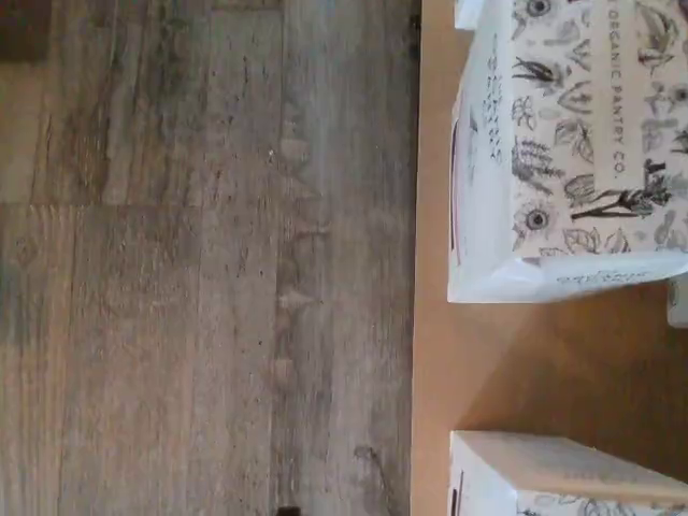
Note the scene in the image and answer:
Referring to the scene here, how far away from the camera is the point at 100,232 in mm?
461

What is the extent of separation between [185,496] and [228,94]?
0.929 ft

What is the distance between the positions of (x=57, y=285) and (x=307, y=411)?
0.196 meters

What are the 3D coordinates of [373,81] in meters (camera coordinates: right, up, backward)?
(0.015, 0.138, -0.474)

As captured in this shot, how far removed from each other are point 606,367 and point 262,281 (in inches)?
9.05

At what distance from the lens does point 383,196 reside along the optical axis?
464 mm

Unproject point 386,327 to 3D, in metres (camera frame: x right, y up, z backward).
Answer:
(0.023, -0.040, -0.453)

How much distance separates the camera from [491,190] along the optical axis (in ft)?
0.779

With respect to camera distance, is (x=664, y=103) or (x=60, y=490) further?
(x=60, y=490)

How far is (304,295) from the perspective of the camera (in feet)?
1.494

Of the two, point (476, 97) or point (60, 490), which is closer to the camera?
point (476, 97)

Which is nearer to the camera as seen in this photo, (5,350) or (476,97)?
(476,97)

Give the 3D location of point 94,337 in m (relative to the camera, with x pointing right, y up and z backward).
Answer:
(-0.180, -0.047, -0.452)

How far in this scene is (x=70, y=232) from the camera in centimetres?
46.1

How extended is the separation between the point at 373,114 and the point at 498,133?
0.842 feet

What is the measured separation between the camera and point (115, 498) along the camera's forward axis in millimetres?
440

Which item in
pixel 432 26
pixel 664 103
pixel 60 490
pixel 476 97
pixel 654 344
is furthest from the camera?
pixel 60 490

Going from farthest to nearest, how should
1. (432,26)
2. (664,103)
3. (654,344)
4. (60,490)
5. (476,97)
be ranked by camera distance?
(60,490) → (432,26) → (654,344) → (476,97) → (664,103)

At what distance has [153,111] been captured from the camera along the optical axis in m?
0.473

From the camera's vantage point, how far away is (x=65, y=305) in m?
0.455

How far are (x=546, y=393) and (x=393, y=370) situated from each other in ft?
0.366

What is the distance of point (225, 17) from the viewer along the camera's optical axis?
482 mm

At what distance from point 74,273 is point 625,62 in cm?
38.4
